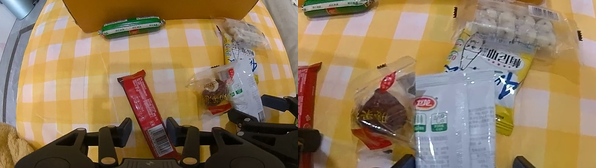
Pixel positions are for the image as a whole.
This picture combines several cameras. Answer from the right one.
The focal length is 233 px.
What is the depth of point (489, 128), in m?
0.15
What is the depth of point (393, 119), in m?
0.15
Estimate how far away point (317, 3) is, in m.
0.19
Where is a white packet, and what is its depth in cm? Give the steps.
Pixel: (455, 141)
Opposite edges: (415, 145), (495, 142)
Span in the image = √((495 − 415)² + (145 − 142)²) = 80 px
Real span ≈ 5.4 cm
Depth = focal length × real span ÷ span in the image = 233 × 5.4 ÷ 80 = 15.7 cm
